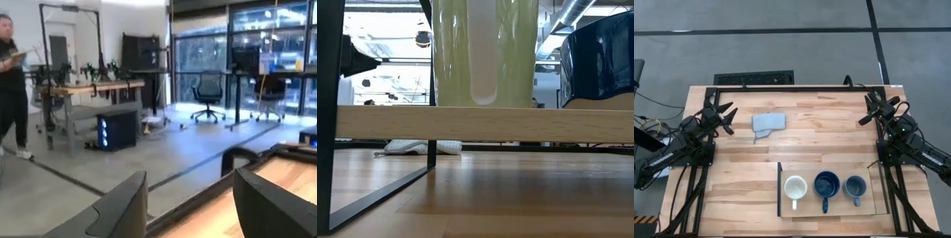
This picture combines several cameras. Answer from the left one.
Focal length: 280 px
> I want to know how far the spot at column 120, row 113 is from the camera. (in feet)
11.6 feet
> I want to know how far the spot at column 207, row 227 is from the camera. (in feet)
1.5 feet
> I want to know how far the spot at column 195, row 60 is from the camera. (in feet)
18.8 feet
